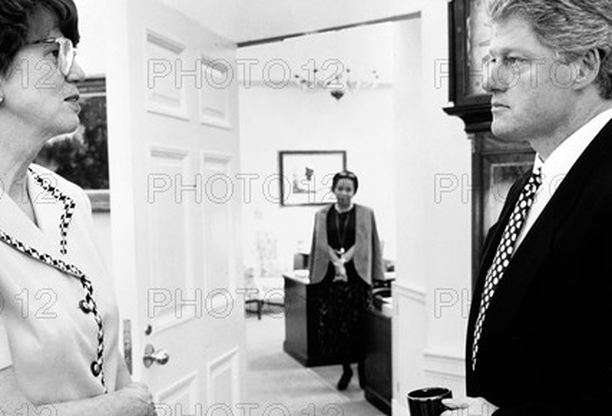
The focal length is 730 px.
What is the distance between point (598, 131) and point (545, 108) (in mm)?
103

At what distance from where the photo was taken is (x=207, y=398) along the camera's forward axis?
2.87 meters

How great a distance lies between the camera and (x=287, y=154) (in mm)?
10045

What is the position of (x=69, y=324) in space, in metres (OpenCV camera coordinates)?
(-0.39, 0.19, 1.20)

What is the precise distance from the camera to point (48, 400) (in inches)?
45.9

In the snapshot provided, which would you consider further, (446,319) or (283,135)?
(283,135)

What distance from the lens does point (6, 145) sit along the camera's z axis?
128cm

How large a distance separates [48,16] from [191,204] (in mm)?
1454

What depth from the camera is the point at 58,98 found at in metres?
1.33

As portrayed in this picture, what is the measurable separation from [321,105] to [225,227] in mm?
7209

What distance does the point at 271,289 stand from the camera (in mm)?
9242

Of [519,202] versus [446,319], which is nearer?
[519,202]

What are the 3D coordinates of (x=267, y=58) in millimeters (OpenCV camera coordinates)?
(-465, -1790, 8771)

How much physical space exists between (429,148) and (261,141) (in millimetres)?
7010

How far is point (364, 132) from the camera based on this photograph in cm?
1022

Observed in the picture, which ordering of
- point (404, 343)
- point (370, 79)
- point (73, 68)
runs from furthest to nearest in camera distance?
1. point (370, 79)
2. point (404, 343)
3. point (73, 68)

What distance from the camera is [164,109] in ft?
8.23

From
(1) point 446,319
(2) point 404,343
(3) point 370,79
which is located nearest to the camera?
(1) point 446,319

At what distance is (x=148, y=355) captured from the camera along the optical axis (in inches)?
90.7

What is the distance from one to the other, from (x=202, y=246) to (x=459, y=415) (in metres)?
1.66

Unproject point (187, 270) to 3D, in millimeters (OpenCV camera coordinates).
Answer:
(-444, 233, 2700)

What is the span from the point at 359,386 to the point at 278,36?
322 centimetres

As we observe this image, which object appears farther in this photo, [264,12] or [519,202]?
[264,12]
